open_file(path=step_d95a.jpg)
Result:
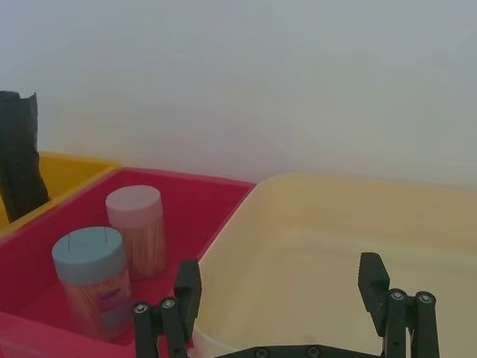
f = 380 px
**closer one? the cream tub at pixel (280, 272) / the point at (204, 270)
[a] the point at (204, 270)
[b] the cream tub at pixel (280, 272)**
[a] the point at (204, 270)

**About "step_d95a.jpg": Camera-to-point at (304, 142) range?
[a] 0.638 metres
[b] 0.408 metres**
[b] 0.408 metres

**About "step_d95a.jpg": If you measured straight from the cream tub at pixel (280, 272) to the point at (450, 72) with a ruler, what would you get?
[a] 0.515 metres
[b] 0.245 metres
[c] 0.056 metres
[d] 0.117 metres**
[b] 0.245 metres

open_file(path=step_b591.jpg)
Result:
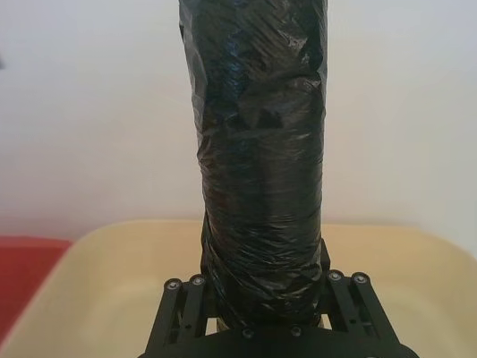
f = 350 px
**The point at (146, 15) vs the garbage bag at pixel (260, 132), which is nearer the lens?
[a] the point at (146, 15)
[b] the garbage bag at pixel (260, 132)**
[b] the garbage bag at pixel (260, 132)

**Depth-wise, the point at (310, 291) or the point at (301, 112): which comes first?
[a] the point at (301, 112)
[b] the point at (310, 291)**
[a] the point at (301, 112)

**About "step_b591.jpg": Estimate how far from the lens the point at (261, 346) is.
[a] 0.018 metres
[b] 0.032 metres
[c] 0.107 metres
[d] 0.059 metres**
[c] 0.107 metres

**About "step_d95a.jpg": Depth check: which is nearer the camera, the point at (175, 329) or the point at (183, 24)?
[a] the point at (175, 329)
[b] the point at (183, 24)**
[a] the point at (175, 329)

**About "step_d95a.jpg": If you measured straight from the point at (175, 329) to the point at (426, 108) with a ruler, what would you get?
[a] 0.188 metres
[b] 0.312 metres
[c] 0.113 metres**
[b] 0.312 metres

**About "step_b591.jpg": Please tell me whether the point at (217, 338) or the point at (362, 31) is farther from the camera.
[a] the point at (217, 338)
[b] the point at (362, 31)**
[b] the point at (362, 31)

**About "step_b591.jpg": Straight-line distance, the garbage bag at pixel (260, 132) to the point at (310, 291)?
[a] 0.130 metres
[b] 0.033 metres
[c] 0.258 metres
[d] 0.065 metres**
[d] 0.065 metres

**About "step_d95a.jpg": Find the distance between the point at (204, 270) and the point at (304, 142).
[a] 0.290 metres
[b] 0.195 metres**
[b] 0.195 metres

